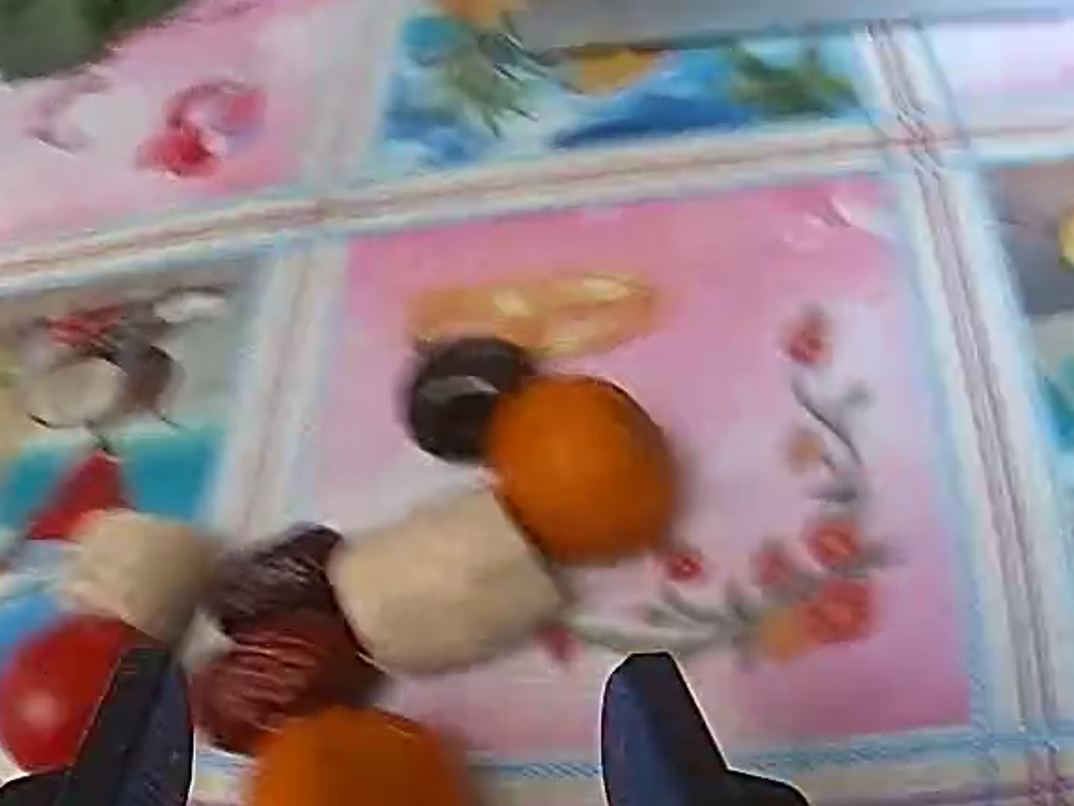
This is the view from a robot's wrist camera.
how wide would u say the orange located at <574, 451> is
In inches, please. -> 1.1 in
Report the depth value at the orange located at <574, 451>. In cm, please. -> 18.4 cm
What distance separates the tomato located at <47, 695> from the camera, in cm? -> 18.7 cm
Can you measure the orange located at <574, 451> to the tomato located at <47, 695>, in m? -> 0.099 m
